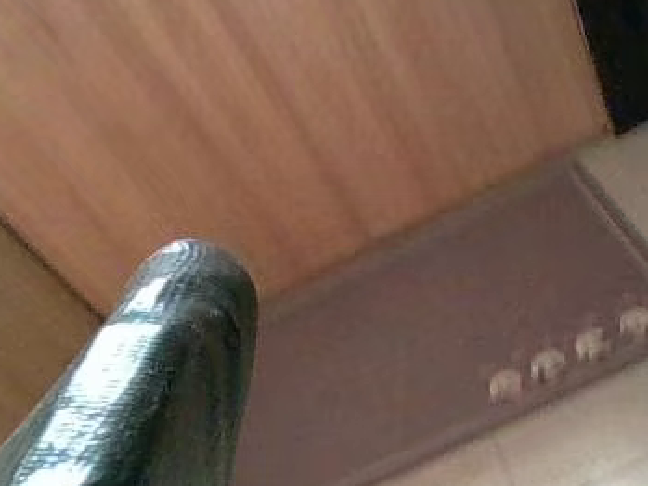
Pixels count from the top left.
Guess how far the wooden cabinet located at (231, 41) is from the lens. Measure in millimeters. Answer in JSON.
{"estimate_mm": 1151}
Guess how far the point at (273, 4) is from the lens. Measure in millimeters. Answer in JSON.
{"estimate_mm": 1118}
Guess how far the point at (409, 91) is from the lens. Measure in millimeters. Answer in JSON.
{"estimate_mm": 1212}
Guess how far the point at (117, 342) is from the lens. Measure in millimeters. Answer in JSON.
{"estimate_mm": 76}
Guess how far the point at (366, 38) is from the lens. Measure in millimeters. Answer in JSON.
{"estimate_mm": 1153}
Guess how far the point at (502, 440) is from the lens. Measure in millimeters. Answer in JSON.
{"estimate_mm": 993}
